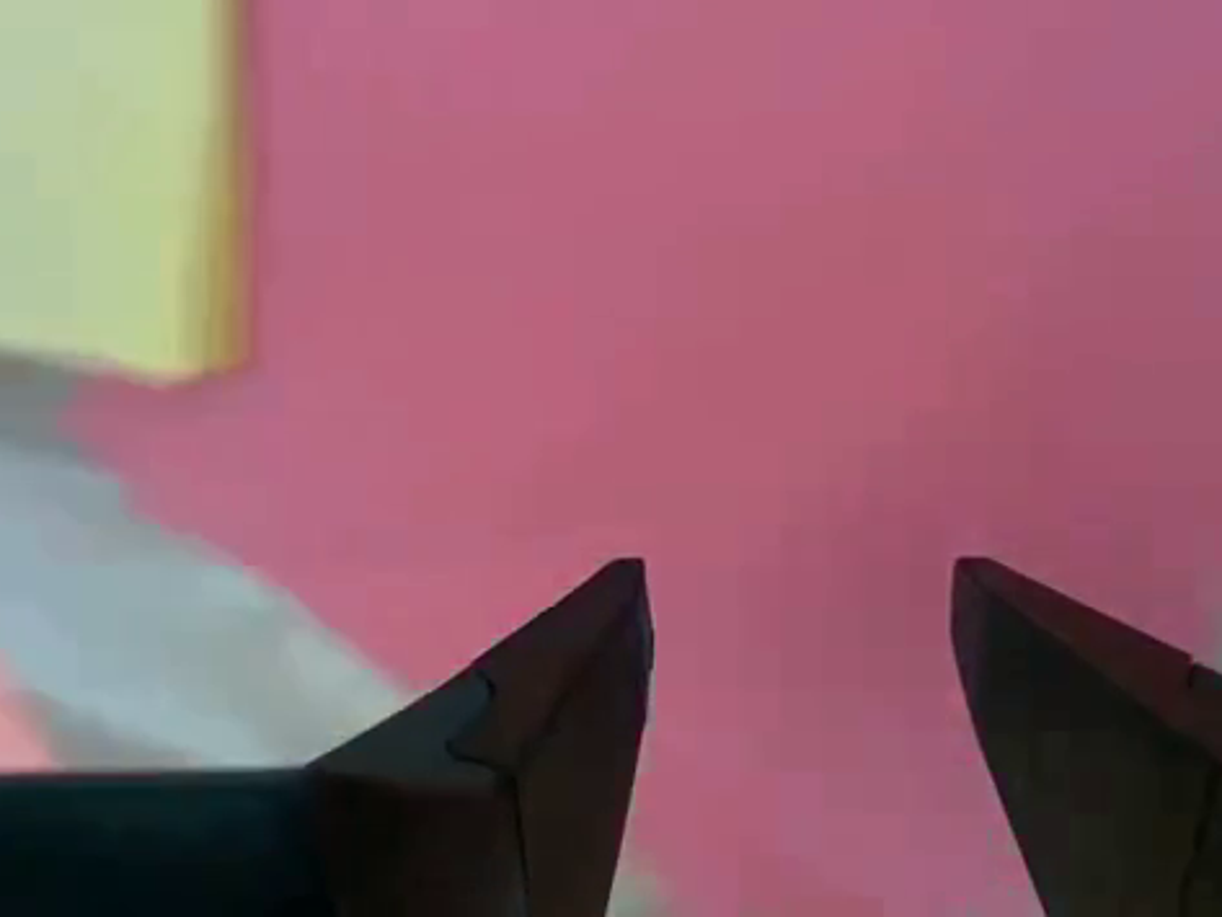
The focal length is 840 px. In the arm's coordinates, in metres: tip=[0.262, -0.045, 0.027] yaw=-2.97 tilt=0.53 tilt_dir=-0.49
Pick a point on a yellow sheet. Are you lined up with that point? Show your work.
Yellow sheet: pixel (76, 78)
Where the gripper would land: (883, 562)
Offset right in the image: about -0.203 m
Offset up in the image: about 0.109 m
Image right, in the arm's axes = (cos(yaw), sin(yaw)) = (cos(-2.97), sin(-2.97)) = (-0.985, -0.171)
Image up, in the arm's axes = (-sin(yaw), cos(yaw)) = (0.171, -0.985)
Move = offset right * image right + offset up * image up = -0.203 * (-0.985, -0.171) + 0.109 * (0.171, -0.985) = (0.219, -0.073) m
Goal = tip + move = (0.262, -0.045) + (0.219, -0.073) = (0.481, -0.118) m
Distance to move = sqrt(0.219^2 + (-0.073)^2) = 0.231 m
Lined up (within 0.02 m)? 0.231 >= 0.02, so no
